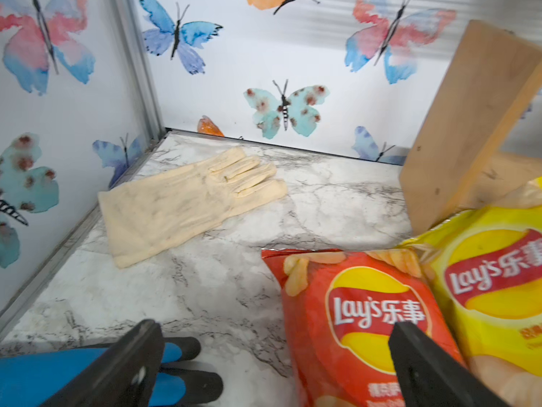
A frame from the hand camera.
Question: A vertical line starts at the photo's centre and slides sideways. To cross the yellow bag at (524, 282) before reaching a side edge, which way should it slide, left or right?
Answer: right

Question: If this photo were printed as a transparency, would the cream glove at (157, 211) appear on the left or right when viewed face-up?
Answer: left

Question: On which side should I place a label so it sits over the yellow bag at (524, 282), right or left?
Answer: right

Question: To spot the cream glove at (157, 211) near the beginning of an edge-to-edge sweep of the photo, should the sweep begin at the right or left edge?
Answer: left

